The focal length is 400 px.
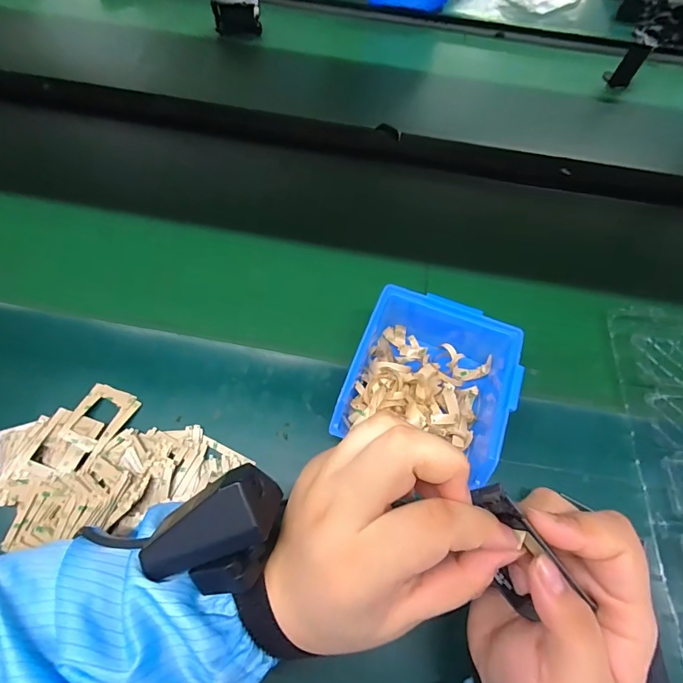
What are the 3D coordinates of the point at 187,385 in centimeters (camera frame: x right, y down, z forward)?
(-13.7, 4.0, 36.2)

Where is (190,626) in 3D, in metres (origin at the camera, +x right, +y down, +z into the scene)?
(-0.070, 0.132, 0.189)

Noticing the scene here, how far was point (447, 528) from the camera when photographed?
15.9 centimetres

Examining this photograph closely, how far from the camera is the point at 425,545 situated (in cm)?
15.7

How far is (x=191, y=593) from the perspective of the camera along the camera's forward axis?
200 millimetres

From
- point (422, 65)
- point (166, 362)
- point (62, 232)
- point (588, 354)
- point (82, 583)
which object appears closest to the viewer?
point (82, 583)

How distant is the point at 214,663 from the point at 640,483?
34.7 cm

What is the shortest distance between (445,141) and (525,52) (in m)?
0.18

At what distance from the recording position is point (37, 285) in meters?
0.62

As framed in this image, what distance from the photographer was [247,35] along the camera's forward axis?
612 millimetres

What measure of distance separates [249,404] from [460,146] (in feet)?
2.26

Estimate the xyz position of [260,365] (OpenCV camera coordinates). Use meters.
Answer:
(-0.074, 0.022, 0.370)

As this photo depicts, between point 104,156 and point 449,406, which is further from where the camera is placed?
point 104,156

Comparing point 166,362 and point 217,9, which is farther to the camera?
point 217,9

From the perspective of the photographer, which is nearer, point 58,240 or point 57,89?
point 57,89

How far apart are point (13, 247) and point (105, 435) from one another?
17.69 inches

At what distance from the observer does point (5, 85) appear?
0.55 meters

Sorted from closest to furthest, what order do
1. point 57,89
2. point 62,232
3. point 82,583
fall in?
point 82,583, point 57,89, point 62,232

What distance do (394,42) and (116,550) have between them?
0.80m

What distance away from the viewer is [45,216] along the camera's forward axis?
0.61 metres

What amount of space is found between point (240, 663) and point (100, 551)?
10.4 centimetres

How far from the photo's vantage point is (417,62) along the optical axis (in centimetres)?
69.4

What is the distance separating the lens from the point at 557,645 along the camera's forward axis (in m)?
0.17
